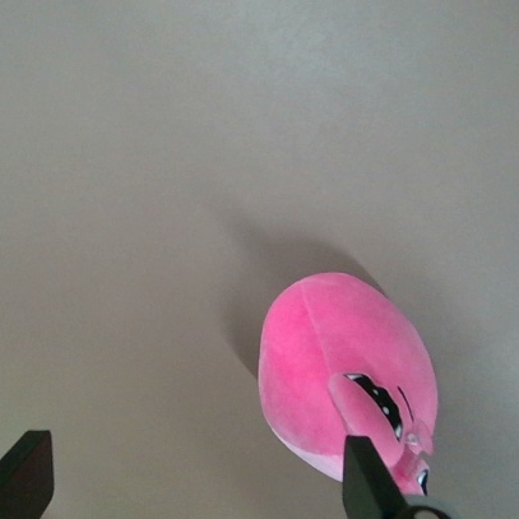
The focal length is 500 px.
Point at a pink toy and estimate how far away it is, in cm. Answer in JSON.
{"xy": [346, 369], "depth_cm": 34.9}
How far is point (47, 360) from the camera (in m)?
0.56
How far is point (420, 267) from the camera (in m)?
0.45
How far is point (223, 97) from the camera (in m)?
0.45
